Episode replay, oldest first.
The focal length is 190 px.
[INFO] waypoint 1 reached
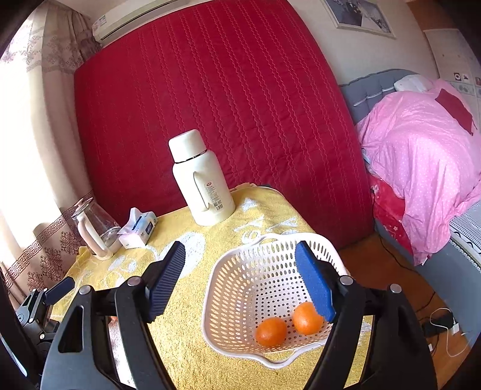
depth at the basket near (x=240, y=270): 10.3 inches
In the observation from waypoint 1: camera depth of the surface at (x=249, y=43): 32.6 inches
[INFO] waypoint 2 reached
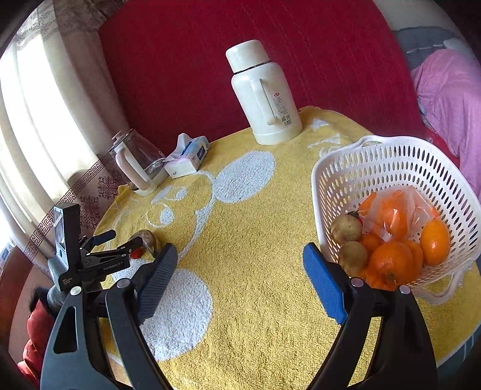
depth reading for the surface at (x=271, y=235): 8.9 inches
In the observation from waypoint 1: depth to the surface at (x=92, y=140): 36.2 inches
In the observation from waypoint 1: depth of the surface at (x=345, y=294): 2.6 inches
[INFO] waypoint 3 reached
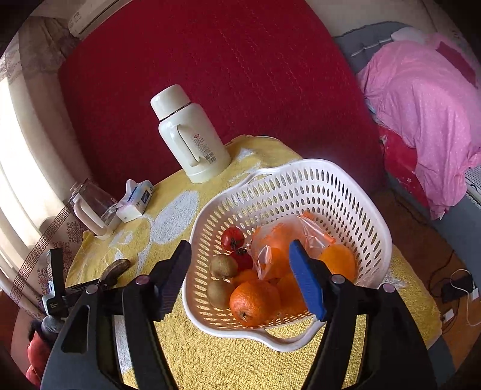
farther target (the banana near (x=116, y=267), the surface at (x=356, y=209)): the banana near (x=116, y=267)
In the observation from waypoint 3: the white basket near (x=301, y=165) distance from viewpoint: 7.7 inches
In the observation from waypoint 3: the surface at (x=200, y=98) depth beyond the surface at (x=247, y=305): 28.6 inches
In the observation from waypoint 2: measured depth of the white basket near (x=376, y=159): 6.6 inches
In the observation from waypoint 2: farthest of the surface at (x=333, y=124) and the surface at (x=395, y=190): the surface at (x=333, y=124)
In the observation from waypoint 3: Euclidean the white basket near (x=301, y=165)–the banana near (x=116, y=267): 15.2 inches
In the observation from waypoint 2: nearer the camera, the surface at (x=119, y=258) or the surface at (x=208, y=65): the surface at (x=119, y=258)
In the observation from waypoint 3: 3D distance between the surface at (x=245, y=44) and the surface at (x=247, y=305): 41.9 inches
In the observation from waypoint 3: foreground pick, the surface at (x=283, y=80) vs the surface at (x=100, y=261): the surface at (x=100, y=261)
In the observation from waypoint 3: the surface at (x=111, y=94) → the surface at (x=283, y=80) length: 39.3 inches
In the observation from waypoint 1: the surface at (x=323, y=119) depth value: 36.0 inches
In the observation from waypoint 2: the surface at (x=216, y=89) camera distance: 33.1 inches
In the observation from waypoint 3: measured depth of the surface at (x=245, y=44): 28.4 inches
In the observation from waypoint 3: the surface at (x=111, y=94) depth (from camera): 31.4 inches
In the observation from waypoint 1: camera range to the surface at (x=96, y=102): 33.8 inches
